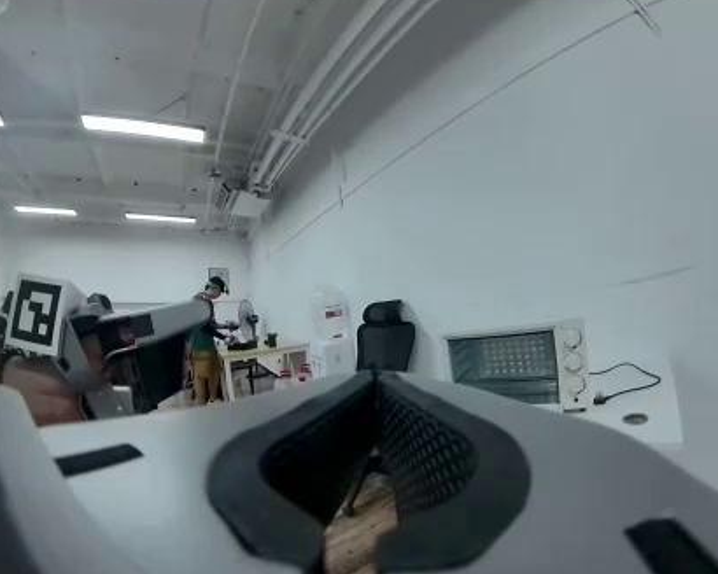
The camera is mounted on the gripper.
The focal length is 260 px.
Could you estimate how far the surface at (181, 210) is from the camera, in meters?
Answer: 4.640 meters
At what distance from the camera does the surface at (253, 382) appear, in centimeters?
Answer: 394.5 centimeters
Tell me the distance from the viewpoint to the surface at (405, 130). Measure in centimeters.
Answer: 164.3 centimeters
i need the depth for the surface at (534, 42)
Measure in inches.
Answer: 31.6 inches
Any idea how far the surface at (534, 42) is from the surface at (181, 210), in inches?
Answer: 231.7 inches
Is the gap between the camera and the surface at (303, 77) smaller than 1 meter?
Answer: No
